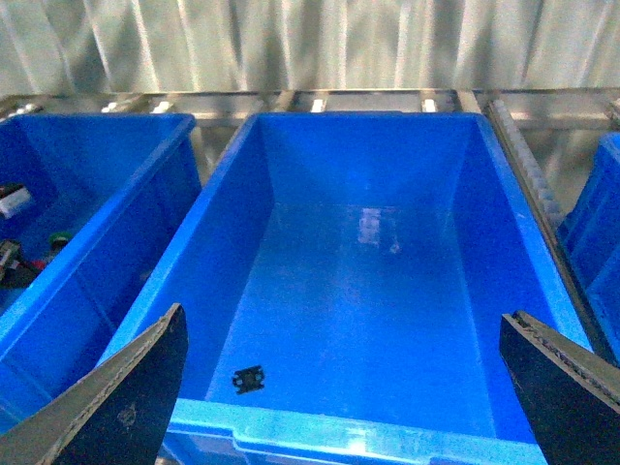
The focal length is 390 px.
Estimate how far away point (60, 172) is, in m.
0.769
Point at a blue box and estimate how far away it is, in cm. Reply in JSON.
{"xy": [352, 254], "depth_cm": 61.9}
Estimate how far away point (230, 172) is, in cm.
52.0
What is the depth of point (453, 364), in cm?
45.6
